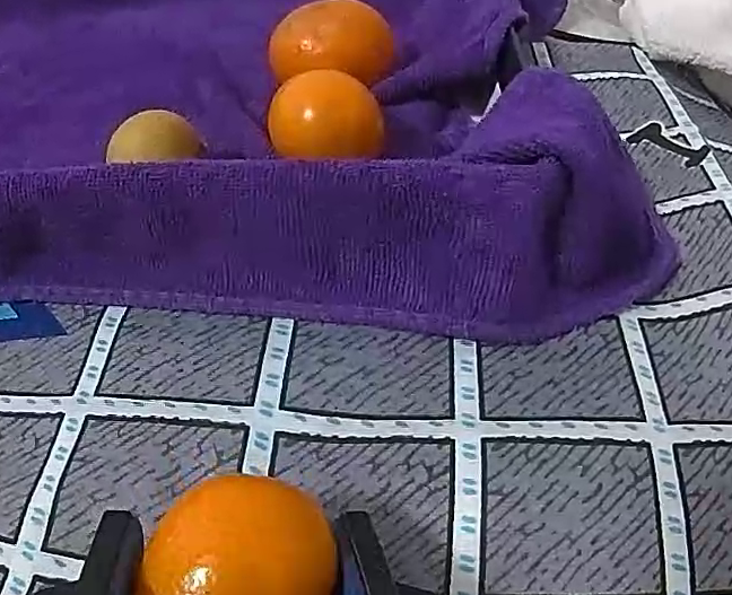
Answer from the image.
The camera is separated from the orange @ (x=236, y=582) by 9.3 cm.
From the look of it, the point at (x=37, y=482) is 12.9 cm from the camera.
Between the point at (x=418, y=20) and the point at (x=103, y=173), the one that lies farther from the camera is the point at (x=418, y=20).
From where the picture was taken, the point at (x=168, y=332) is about 16.1 cm away.
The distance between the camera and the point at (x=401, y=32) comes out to 25.9 cm.
